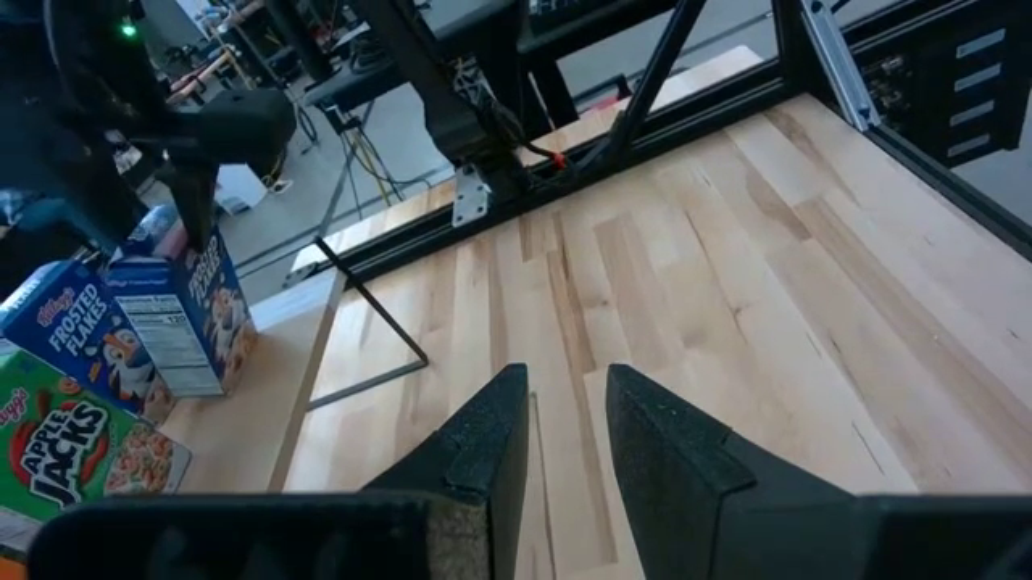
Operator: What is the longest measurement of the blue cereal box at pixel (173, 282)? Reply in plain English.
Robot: A ruler laid along the blue cereal box at pixel (173, 282) would read about 13.4 cm.
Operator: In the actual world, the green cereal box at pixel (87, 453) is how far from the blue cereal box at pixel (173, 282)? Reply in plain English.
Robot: In the real scene, the green cereal box at pixel (87, 453) and the blue cereal box at pixel (173, 282) are separated by 10.7 cm, point to point.
